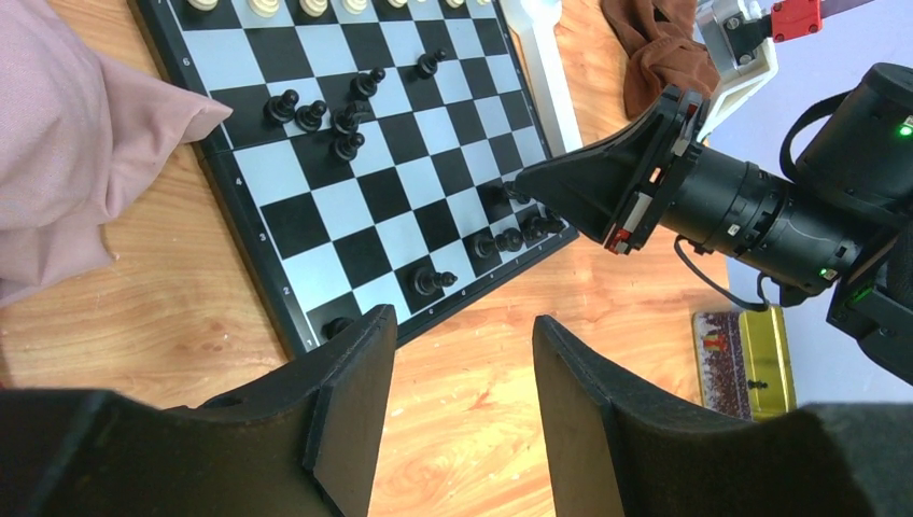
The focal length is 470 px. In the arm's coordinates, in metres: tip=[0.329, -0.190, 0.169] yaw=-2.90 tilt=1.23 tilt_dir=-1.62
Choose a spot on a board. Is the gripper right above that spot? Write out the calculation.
Board: at (340, 223)
Going straight down, the gripper lands at: (290, 344)
Gap right in the picture ≈ 0.015 m
Gap up in the picture ≈ 0.073 m
Picture right, in the arm's axes = (cos(yaw), sin(yaw)) = (cos(-2.90), sin(-2.90)) = (-0.971, -0.239)
Picture up, in the arm's axes = (-sin(yaw), cos(yaw)) = (0.239, -0.971)
Move = gap right × picture right + gap up × picture up = 0.015 × (-0.971, -0.239) + 0.073 × (0.239, -0.971) = (0.003, -0.074) m
New position = tip + move = (0.329, -0.190) + (0.003, -0.074) = (0.332, -0.264) m
Distance to move = √(0.003² + (-0.074)²) = 0.074 m
Lined up (within 0.02 m)? 0.074 ≥ 0.02, so no
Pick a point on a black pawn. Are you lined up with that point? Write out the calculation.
Black pawn: at (280, 105)
Going straight down, the gripper lands at: (290, 344)
Gap right in the picture ≈ -0.033 m
Gap up in the picture ≈ 0.126 m
Picture right, in the arm's axes = (cos(yaw), sin(yaw)) = (cos(-2.90), sin(-2.90)) = (-0.971, -0.239)
Picture up, in the arm's axes = (-sin(yaw), cos(yaw)) = (0.239, -0.971)
Move = gap right × picture right + gap up × picture up = -0.033 × (-0.971, -0.239) + 0.126 × (0.239, -0.971) = (0.062, -0.114) m
New position = tip + move = (0.329, -0.190) + (0.062, -0.114) = (0.391, -0.304) m
Distance to move = √(0.062² + (-0.114)²) = 0.130 m
Lined up (within 0.02 m)? 0.130 ≥ 0.02, so no
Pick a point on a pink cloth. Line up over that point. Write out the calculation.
Pink cloth: at (96, 121)
Going straight down, the gripper lands at: (290, 344)
Gap right in the picture ≈ -0.104 m
Gap up in the picture ≈ 0.063 m
Picture right, in the arm's axes = (cos(yaw), sin(yaw)) = (cos(-2.90), sin(-2.90)) = (-0.971, -0.239)
Picture up, in the arm's axes = (-sin(yaw), cos(yaw)) = (0.239, -0.971)
Move = gap right × picture right + gap up × picture up = -0.104 × (-0.971, -0.239) + 0.063 × (0.239, -0.971) = (0.116, -0.036) m
New position = tip + move = (0.329, -0.190) + (0.116, -0.036) = (0.445, -0.226) m
Distance to move = √(0.116² + (-0.036)²) = 0.121 m
Already lined up (within 0.02 m)? 0.121 ≥ 0.02, so no
